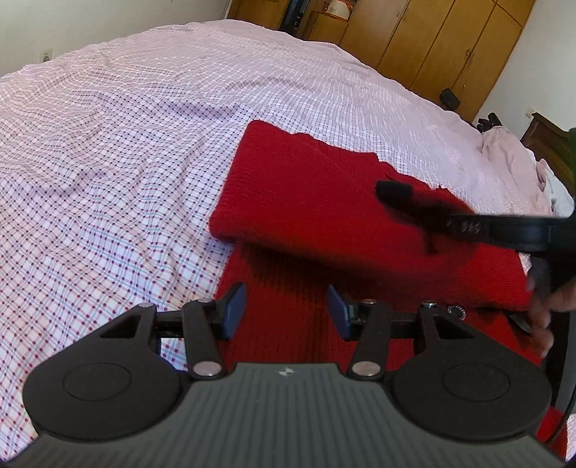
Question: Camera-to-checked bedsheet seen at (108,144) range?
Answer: Roughly 22.6 cm.

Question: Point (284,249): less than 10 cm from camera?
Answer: Nope.

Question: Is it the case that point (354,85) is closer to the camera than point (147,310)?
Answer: Nope.

